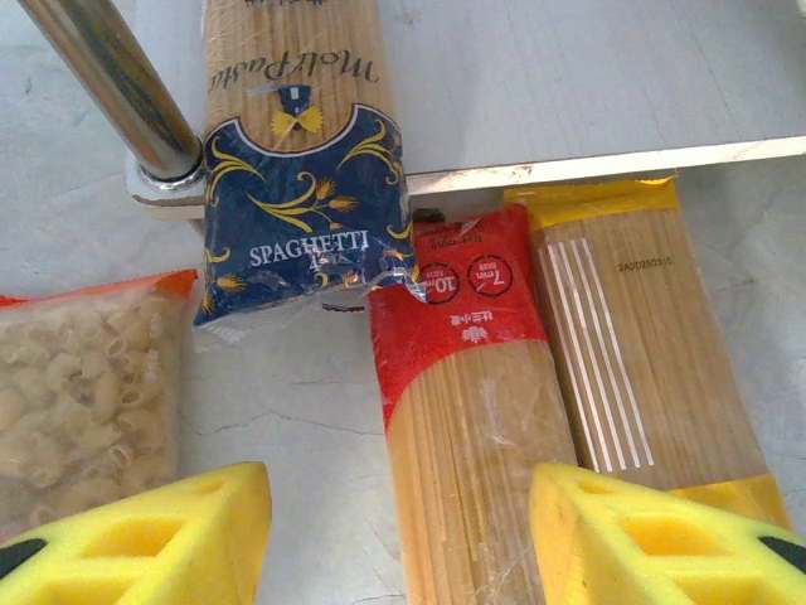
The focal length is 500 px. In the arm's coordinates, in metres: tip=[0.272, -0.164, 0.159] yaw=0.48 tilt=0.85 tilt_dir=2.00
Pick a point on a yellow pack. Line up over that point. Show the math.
Yellow pack: at (630, 353)
Spot straight below the gripper: (380, 501)
Error right in the picture ≈ 0.112 m
Error up in the picture ≈ 0.061 m
Picture right, in the arm's axes = (cos(yaw), sin(yaw)) = (cos(0.48), sin(0.48)) = (0.887, 0.462)
Picture up, in the arm's axes = (-sin(yaw), cos(yaw)) = (-0.462, 0.887)
Move = error right · picture right + error up · picture up = 0.112 · (0.887, 0.462) + 0.061 · (-0.462, 0.887) = (0.071, 0.106) m
Target = tip + move = (0.272, -0.164) + (0.071, 0.106) = (0.343, -0.058) m
Distance to move = √(0.071² + 0.106²) = 0.128 m
Lined up already (within 0.02 m)? 0.128 ≥ 0.02, so no
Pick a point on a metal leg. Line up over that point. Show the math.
Metal leg: at (113, 88)
Spot straight below the gripper: (380, 501)
Error right in the picture ≈ -0.088 m
Error up in the picture ≈ 0.120 m
Picture right, in the arm's axes = (cos(yaw), sin(yaw)) = (cos(0.48), sin(0.48)) = (0.887, 0.462)
Picture up, in the arm's axes = (-sin(yaw), cos(yaw)) = (-0.462, 0.887)
Move = error right · picture right + error up · picture up = -0.088 · (0.887, 0.462) + 0.120 · (-0.462, 0.887) = (-0.133, 0.066) m
Target = tip + move = (0.272, -0.164) + (-0.133, 0.066) = (0.139, -0.098) m
Distance to move = √((-0.133)² + 0.066²) = 0.148 m
Lined up already (within 0.02 m)? 0.148 ≥ 0.02, so no
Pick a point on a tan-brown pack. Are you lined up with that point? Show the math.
Tan-brown pack: at (302, 189)
Spot straight below the gripper: (380, 501)
Error right in the picture ≈ -0.030 m
Error up in the picture ≈ 0.099 m
Picture right, in the arm's axes = (cos(yaw), sin(yaw)) = (cos(0.48), sin(0.48)) = (0.887, 0.462)
Picture up, in the arm's axes = (-sin(yaw), cos(yaw)) = (-0.462, 0.887)
Move = error right · picture right + error up · picture up = -0.030 · (0.887, 0.462) + 0.099 · (-0.462, 0.887) = (-0.072, 0.074) m
Target = tip + move = (0.272, -0.164) + (-0.072, 0.074) = (0.200, -0.090) m
Distance to move = √((-0.072)² + 0.074²) = 0.103 m
Lined up (within 0.02 m)? 0.103 ≥ 0.02, so no
